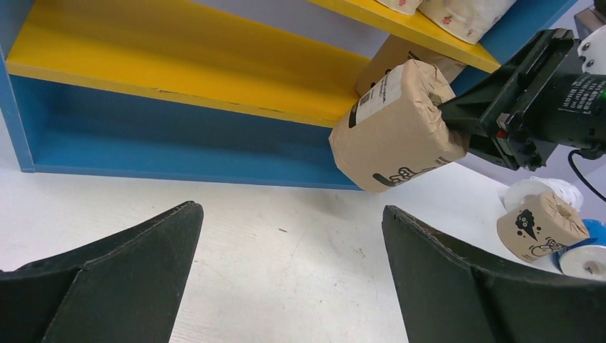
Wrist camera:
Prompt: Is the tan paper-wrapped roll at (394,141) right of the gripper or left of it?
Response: Right.

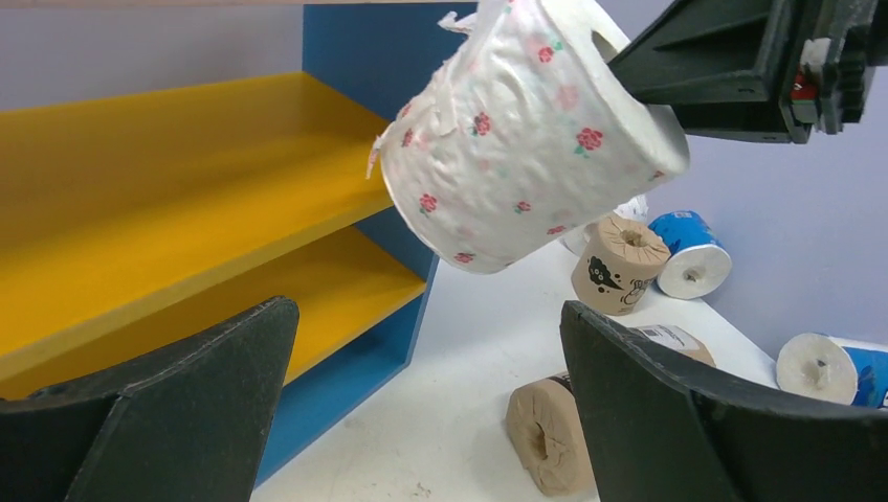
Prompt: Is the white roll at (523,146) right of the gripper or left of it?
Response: Right.

